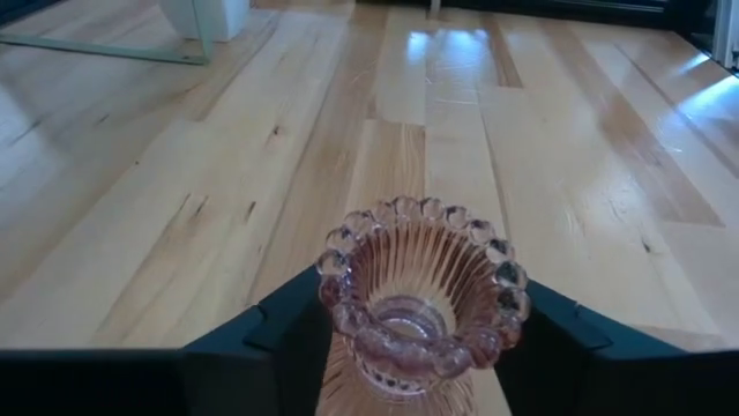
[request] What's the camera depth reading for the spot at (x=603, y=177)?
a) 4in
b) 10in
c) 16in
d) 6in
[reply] b)
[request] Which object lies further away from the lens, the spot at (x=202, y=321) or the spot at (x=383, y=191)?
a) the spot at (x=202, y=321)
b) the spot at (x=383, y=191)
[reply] b)
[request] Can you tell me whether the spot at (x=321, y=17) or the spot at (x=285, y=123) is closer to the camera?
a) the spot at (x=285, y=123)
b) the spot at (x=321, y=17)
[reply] a)
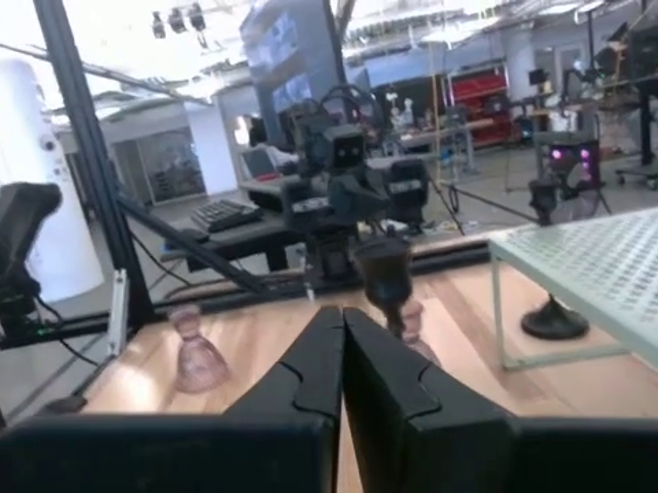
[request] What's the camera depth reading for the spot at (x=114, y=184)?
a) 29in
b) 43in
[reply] a)
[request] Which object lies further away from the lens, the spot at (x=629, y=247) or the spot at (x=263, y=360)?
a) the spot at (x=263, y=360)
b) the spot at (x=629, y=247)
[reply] a)
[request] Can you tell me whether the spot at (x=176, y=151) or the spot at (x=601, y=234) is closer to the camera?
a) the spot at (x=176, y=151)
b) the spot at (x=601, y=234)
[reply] b)
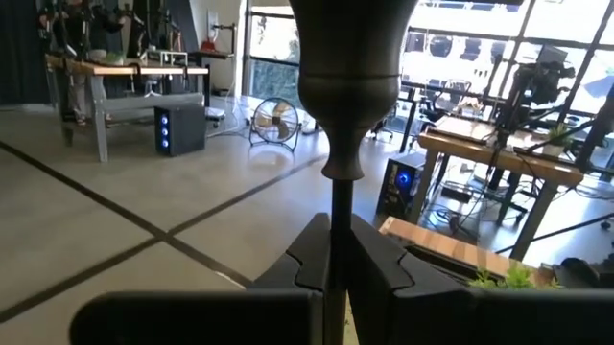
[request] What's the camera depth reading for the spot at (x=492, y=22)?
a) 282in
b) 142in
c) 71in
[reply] b)
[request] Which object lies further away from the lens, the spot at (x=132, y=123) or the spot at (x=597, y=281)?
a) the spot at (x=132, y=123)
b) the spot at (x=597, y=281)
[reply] a)
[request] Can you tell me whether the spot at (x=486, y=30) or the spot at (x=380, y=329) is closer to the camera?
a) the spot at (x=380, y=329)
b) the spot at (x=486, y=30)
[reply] a)
